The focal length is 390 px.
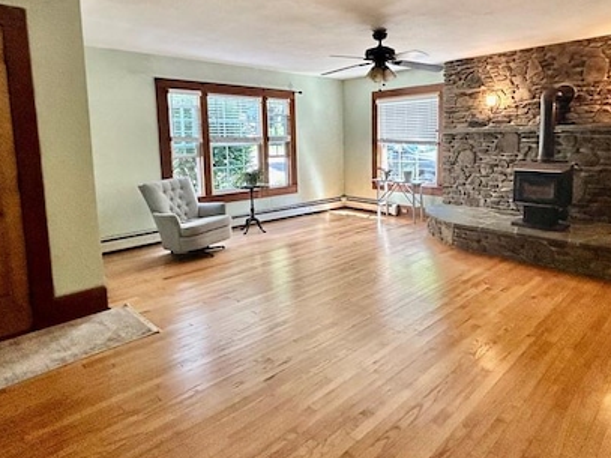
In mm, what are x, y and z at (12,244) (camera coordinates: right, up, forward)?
(-2052, -73, 2993)

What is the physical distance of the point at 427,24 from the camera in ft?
11.3

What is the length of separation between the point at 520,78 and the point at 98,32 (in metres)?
4.97

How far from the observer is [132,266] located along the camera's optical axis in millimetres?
4633

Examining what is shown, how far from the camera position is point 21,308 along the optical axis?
310 cm

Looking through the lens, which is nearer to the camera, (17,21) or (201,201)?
(17,21)

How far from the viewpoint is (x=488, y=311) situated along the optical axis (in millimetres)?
3077

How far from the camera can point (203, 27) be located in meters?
3.69

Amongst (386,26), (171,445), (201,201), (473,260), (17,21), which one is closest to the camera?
(171,445)

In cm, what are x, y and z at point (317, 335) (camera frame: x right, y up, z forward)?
(10, -73, 289)

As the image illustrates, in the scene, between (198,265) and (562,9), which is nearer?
(562,9)

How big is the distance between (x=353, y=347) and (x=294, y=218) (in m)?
4.33

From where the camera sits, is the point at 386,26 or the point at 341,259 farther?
the point at 341,259

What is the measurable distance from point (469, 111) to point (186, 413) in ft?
16.4

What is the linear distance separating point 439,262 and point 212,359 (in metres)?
2.64

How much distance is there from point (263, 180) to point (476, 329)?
4382 millimetres

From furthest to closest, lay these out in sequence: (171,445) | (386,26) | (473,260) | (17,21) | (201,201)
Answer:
(201,201) → (473,260) → (386,26) → (17,21) → (171,445)

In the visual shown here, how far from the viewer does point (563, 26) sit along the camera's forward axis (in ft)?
11.3

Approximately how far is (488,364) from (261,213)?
466 centimetres

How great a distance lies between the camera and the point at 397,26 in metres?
3.50

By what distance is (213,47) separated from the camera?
453 cm

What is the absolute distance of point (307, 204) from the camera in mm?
7182

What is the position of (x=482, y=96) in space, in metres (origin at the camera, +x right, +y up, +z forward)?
(2.50, 1.87, 5.06)
